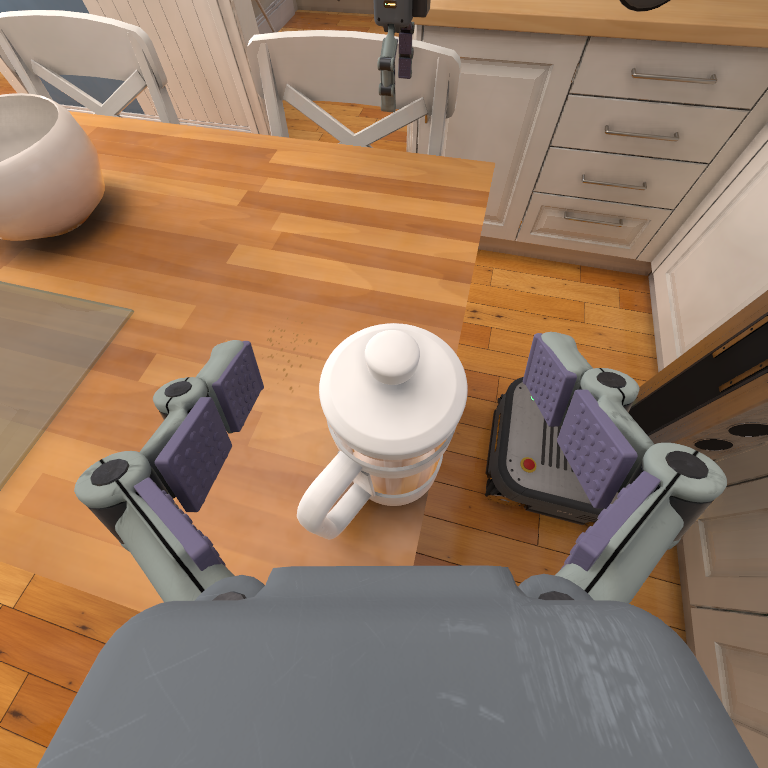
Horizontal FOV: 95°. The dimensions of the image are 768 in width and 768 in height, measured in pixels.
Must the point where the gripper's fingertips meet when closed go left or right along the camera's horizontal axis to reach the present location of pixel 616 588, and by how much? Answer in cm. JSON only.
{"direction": "right", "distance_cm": 4.0}

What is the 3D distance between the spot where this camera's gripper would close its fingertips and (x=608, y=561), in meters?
0.094

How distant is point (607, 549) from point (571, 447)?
4.4 cm

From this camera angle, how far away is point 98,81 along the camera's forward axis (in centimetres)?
215.8

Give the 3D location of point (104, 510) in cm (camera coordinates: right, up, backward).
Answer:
(-6.4, -2.9, -8.0)

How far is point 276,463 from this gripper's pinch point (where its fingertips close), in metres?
0.303

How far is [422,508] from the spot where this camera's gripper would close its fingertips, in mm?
273

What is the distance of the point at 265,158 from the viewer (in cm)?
67.9

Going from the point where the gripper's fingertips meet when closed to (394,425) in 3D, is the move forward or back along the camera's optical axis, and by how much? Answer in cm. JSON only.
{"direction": "forward", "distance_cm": 7.3}

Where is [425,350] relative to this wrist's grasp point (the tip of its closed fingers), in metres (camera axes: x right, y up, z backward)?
(0.025, 0.013, -0.098)

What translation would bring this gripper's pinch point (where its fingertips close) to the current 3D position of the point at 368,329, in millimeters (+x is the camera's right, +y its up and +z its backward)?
(-14, 29, -111)

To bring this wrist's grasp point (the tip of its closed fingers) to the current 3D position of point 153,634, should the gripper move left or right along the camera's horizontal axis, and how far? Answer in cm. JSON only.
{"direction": "left", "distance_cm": 3.2}

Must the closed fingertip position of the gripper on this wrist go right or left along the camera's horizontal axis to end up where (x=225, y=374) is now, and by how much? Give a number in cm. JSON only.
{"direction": "left", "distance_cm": 5.5}

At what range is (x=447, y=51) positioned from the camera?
2.058 ft

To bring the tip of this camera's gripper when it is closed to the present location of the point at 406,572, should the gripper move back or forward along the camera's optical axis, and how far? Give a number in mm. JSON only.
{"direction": "back", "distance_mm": 86}

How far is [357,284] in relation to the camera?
520 mm

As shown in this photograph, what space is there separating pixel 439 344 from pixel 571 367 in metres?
0.133

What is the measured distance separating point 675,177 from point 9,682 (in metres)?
2.755

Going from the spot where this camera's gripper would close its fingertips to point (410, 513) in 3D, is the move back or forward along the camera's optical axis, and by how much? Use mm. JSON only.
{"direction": "forward", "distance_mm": 229}

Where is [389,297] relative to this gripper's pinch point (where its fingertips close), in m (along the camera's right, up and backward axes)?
(0.005, 0.115, -0.367)
